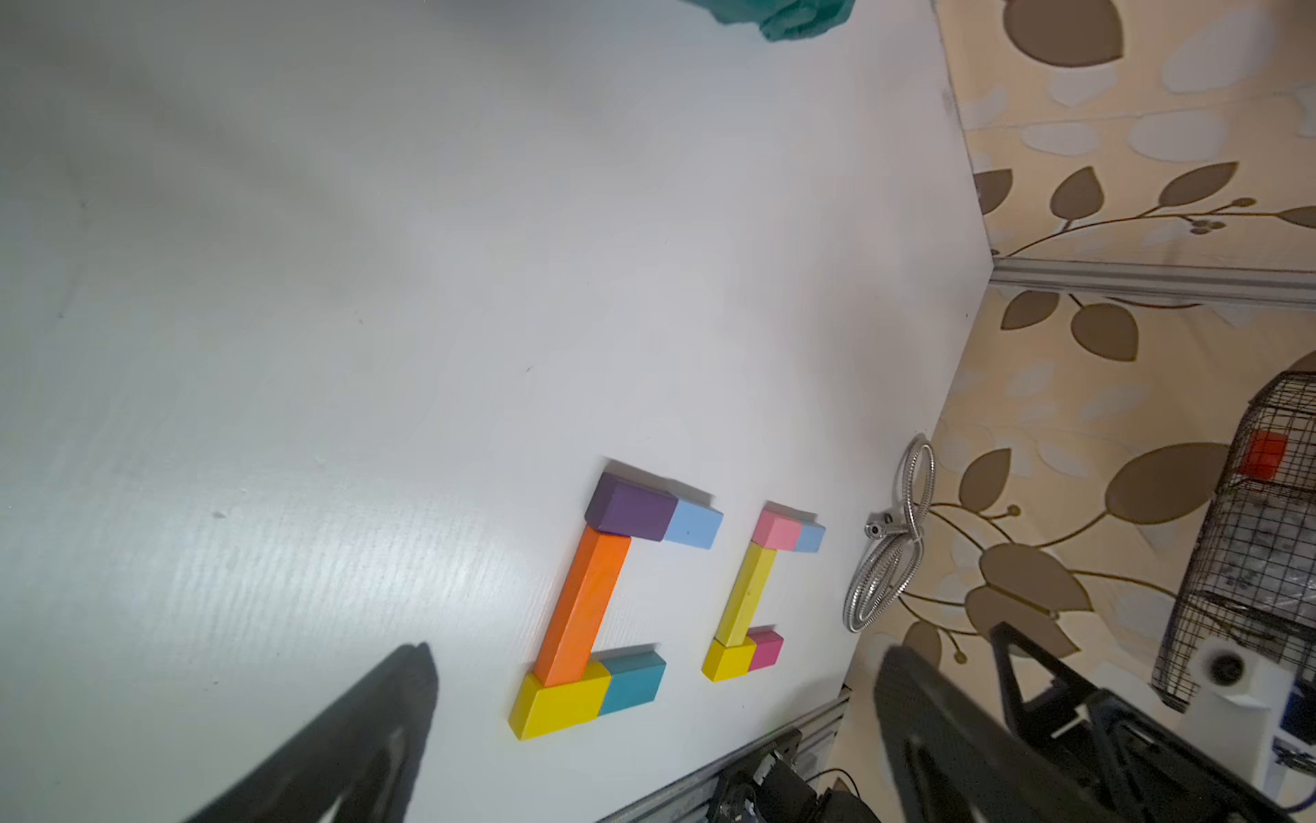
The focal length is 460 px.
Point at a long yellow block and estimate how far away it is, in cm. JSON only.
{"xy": [550, 707], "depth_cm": 27.2}
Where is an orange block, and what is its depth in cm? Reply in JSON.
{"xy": [600, 555], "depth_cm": 27.1}
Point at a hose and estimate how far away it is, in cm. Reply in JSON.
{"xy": [893, 555], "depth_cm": 63.3}
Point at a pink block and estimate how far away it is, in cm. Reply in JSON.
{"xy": [778, 529], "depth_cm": 41.7}
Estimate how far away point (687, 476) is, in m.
0.329
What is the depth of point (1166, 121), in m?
0.456
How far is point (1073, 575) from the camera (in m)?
0.650
